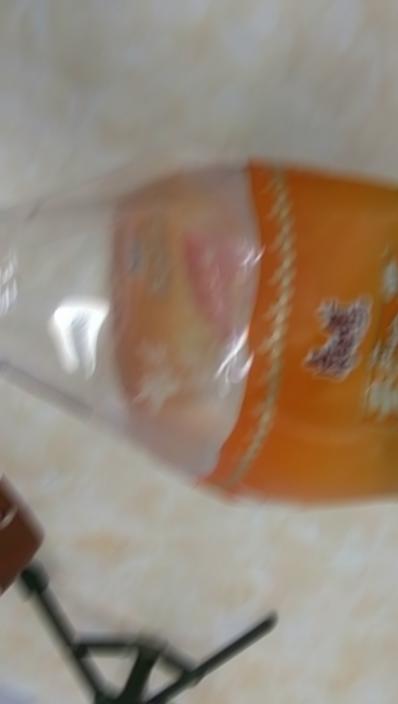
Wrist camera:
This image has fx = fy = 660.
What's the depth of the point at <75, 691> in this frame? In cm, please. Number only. 58.4
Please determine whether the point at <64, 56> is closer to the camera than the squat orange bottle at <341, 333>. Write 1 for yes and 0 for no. 0
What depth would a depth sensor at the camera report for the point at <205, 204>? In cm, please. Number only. 8.4
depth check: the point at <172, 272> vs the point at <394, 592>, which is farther point at <394, 592>
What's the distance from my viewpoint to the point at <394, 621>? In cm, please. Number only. 41.6
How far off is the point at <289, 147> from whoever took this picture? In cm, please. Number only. 28.3
